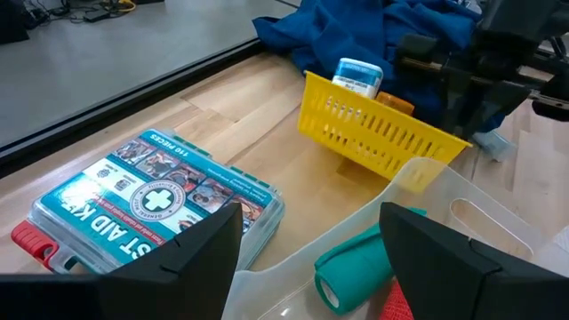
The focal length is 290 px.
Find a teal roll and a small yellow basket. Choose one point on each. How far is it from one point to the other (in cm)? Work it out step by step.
Teal roll: at (354, 271), depth ≈ 19.9 cm
Small yellow basket: at (372, 133), depth ≈ 25.5 cm
Difference across the image ≈ 10.5 cm
Depth difference = 25.5 − 19.9 = 5.6 cm
Distance = √(difference across the image² + depth difference²) = √(10.5² + 5.6²) = 11.9 cm
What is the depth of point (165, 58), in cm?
202.6
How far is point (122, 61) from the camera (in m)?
1.925
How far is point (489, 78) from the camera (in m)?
0.287
